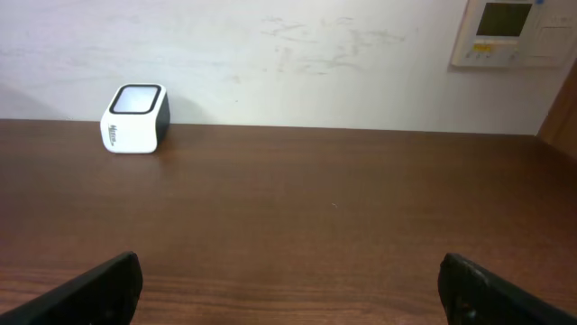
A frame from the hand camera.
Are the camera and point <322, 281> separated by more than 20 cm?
yes
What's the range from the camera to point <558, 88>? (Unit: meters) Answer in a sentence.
Along the camera's viewing axis, point <558, 88> is 0.607 m out.
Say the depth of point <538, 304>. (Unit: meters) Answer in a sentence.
Point <538, 304> sits 0.062 m from the camera.
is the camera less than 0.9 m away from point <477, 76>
yes
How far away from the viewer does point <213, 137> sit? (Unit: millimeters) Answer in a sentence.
From where the picture was taken, point <213, 137> is about 572 mm away.
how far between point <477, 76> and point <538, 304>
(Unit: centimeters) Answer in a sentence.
The distance from point <477, 76> to point <538, 304> is 66.1 cm.
